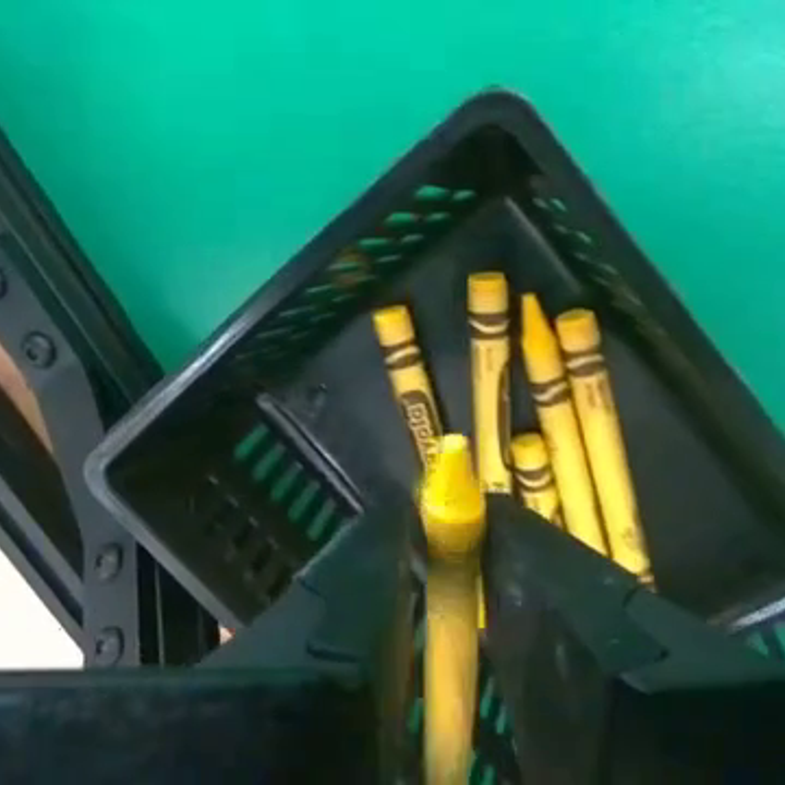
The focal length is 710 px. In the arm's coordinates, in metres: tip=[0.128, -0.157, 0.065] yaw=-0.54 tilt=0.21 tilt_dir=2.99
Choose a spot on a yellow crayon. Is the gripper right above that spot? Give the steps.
Yellow crayon: pixel (445, 524)
Where the gripper would land: (446, 522)
Gap right in the picture ≈ 0.002 m
Gap up in the picture ≈ 0.010 m
Picture right, in the arm's axes = (cos(yaw), sin(yaw)) = (cos(-0.54), sin(-0.54)) = (0.858, -0.514)
Picture up, in the arm's axes = (-sin(yaw), cos(yaw)) = (0.514, 0.858)
Move = gap right × picture right + gap up × picture up = 0.002 × (0.858, -0.514) + 0.010 × (0.514, 0.858) = (0.007, 0.008) m
Target = tip + move = (0.128, -0.157) + (0.007, 0.008) = (0.135, -0.149) m
Distance to move = √(0.007² + 0.008²) = 0.011 m
Lined up (within 0.02 m)? 0.011 < 0.02, so yes
